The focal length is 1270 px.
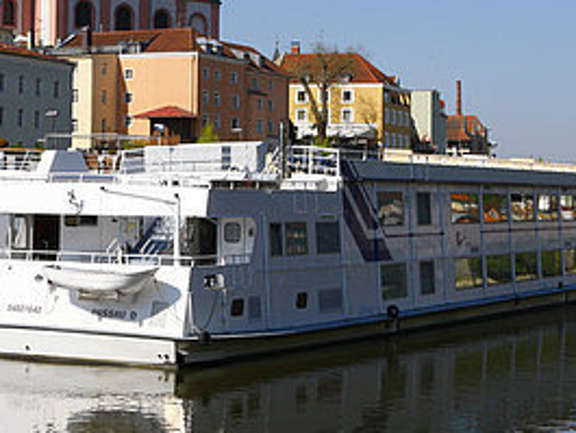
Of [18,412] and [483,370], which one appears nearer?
[18,412]

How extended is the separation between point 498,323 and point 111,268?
61.8ft

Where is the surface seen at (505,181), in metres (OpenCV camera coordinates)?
(7.77, -1.27, 46.44)

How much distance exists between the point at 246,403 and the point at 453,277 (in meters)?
15.7

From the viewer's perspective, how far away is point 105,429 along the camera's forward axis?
2525 cm

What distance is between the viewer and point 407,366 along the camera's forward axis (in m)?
34.8

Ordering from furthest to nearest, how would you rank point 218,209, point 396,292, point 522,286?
point 522,286 → point 396,292 → point 218,209

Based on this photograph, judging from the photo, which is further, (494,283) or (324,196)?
(494,283)

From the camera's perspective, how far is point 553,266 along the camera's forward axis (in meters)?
50.1

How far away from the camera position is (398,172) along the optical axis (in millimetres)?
39570

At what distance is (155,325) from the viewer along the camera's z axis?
3043 centimetres

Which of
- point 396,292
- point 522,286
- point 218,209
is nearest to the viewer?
point 218,209

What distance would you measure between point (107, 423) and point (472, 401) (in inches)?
358

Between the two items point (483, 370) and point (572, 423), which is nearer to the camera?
point (572, 423)

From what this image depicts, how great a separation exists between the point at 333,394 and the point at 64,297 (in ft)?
23.2

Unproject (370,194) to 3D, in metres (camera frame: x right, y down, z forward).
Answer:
(2.44, -0.65, 38.11)

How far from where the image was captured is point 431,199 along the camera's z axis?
41421 millimetres

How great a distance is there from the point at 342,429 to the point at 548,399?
7041 millimetres

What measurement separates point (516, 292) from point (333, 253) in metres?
12.9

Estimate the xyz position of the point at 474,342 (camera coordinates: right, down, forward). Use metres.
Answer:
(5.72, 3.86, 40.07)

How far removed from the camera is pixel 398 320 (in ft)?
127

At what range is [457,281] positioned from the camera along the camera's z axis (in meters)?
42.8

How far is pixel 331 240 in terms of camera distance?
35.9m
